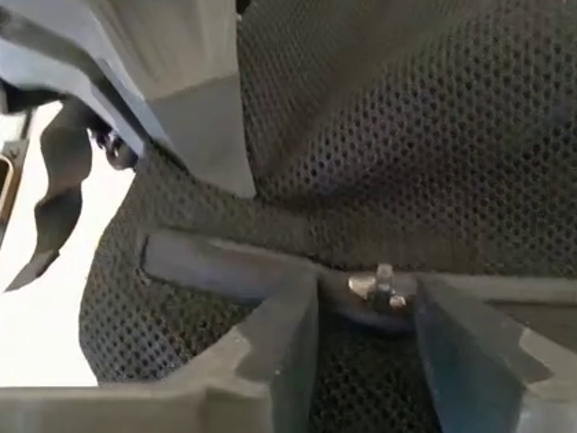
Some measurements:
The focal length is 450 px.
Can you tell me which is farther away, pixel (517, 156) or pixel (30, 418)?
Pixel (517, 156)

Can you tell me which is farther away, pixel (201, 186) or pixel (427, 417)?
Pixel (201, 186)

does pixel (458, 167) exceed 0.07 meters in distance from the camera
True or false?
True

